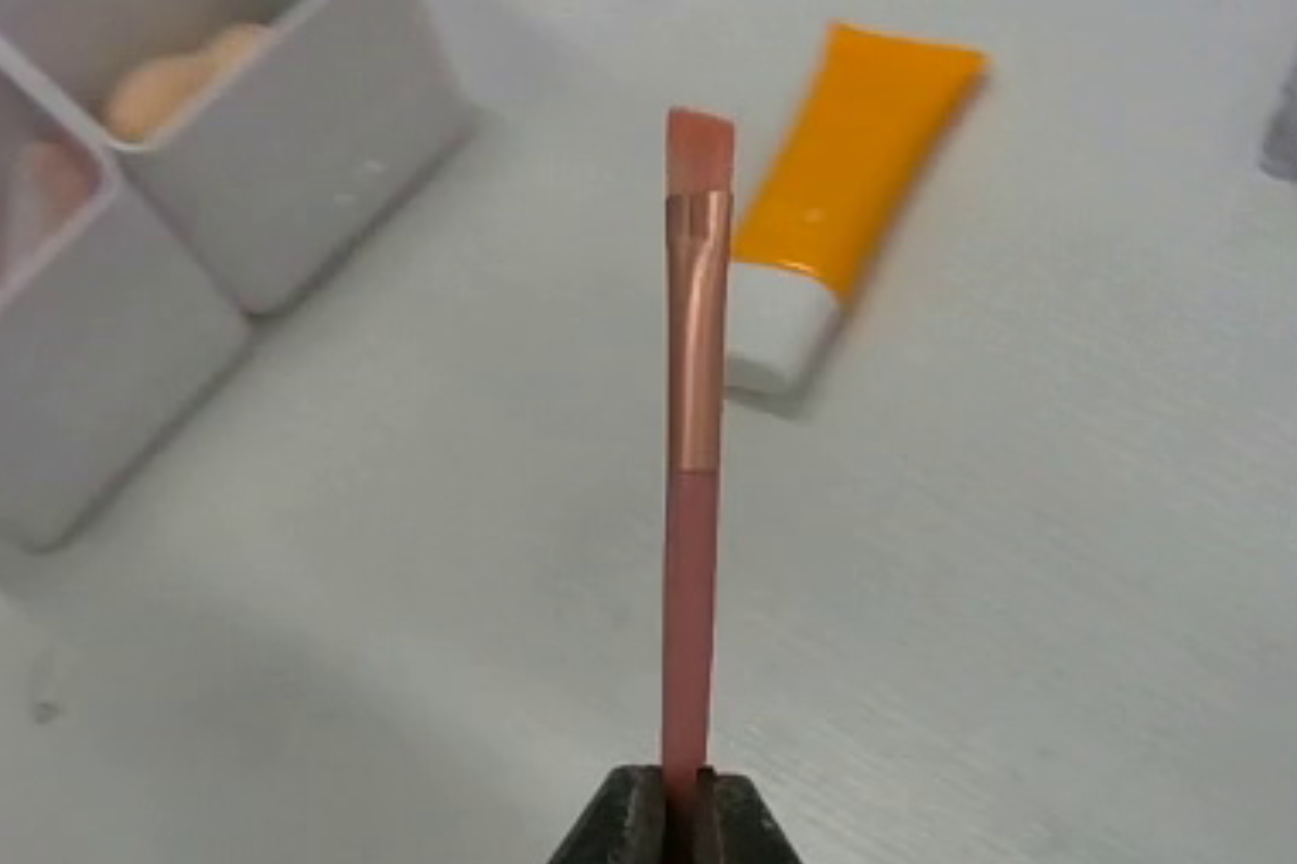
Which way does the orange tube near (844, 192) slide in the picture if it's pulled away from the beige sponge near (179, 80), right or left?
right
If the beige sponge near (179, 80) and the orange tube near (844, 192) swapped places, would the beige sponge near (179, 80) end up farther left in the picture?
no
